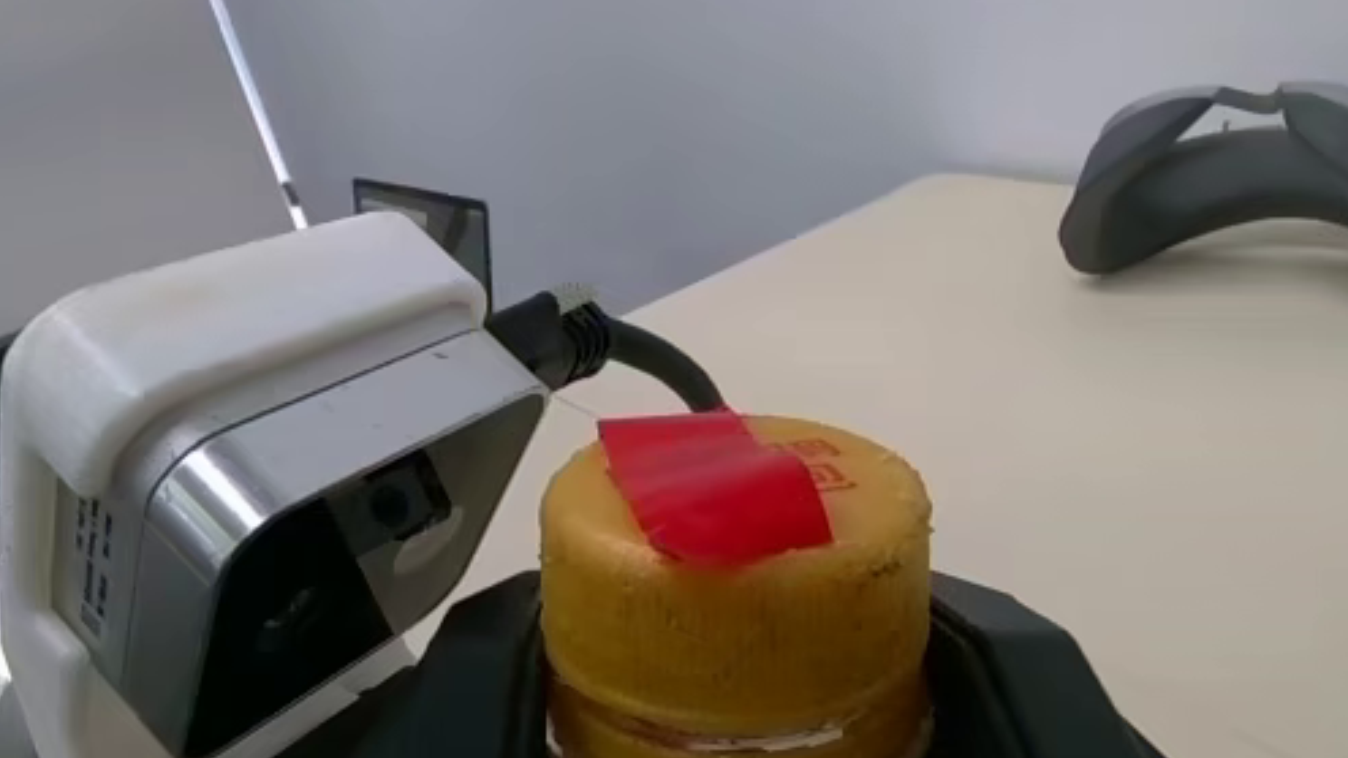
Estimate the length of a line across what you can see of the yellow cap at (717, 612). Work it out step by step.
True size ≈ 2.6 cm
Opposite edges: (544, 612), (928, 612)
Apparent size = 928 − 544 = 384 px
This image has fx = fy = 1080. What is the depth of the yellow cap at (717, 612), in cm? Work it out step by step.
Distance = focal length × true size ÷ apparent size = 1080 × 2.6 ÷ 384 = 7.3 cm
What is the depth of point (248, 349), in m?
0.09
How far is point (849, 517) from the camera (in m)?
0.07
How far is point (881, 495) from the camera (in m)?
0.07
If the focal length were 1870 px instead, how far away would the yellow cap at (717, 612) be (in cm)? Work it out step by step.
Distance = focal length × true size ÷ apparent size = 1870 × 2.6 ÷ 384 = 12.7 cm
